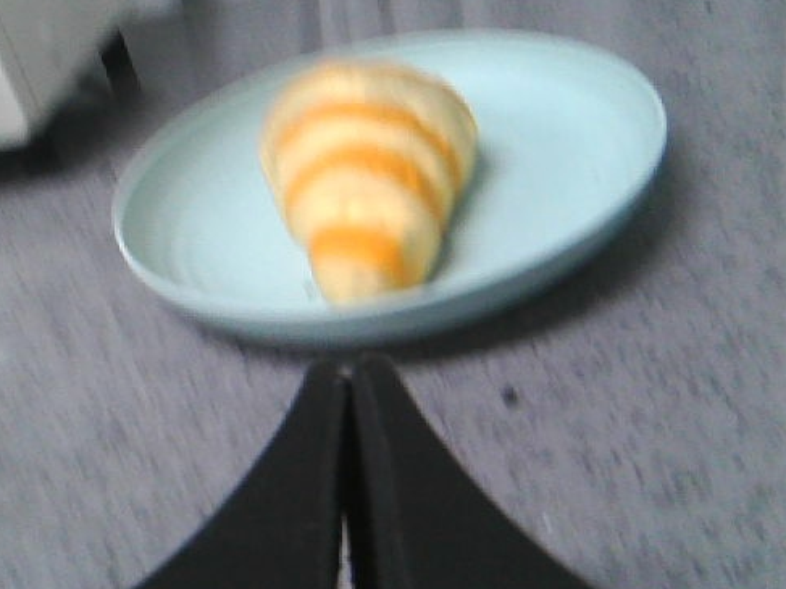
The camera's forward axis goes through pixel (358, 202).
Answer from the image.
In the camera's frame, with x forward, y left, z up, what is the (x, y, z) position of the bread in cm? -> (26.2, -0.4, 1.9)
